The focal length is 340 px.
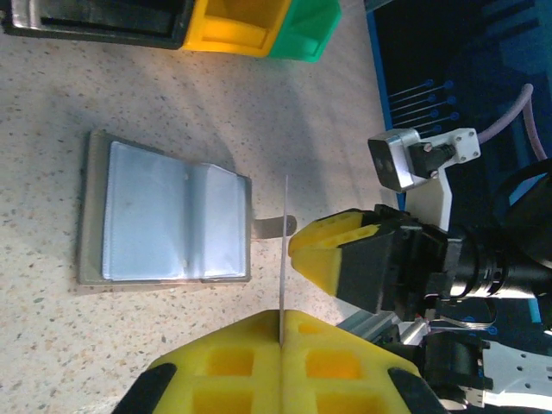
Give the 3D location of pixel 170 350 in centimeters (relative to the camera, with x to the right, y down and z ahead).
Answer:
(-7.9, 10.8, 25.0)

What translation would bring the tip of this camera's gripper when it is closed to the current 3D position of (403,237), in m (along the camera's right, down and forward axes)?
(0.084, -0.013, 0.132)

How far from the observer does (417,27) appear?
30.88 inches

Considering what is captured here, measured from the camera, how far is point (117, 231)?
0.224 metres

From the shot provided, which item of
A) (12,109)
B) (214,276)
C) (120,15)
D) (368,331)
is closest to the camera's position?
(12,109)

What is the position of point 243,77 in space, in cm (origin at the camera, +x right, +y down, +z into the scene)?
(-3.6, -14.4, 37.2)

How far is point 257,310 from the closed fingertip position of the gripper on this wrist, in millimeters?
248

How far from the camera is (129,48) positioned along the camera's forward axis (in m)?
0.263

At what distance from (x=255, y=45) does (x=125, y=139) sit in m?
0.173

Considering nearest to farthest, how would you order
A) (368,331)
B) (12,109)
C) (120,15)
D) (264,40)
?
1. (12,109)
2. (120,15)
3. (264,40)
4. (368,331)

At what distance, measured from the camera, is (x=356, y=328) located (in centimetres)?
48.6

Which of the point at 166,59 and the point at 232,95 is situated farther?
the point at 232,95

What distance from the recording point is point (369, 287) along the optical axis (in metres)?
0.225

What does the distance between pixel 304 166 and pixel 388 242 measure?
240mm

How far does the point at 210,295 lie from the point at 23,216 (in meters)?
0.149

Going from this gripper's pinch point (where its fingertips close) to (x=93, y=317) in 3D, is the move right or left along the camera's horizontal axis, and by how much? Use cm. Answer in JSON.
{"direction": "left", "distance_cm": 11.7}

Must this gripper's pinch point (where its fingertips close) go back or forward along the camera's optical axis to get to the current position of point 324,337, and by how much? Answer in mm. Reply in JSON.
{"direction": "back", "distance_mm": 20}

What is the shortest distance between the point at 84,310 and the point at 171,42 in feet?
0.659

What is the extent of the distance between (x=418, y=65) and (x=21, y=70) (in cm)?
80.1

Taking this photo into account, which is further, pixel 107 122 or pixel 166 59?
pixel 166 59

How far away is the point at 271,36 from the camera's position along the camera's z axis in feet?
1.131

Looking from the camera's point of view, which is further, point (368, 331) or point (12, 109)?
point (368, 331)

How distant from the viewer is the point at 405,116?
80.3 centimetres

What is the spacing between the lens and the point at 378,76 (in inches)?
31.85

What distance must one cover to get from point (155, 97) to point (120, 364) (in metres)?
0.202

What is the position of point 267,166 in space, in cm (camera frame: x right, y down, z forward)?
(-0.9, -4.5, 38.1)

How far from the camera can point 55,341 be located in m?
0.193
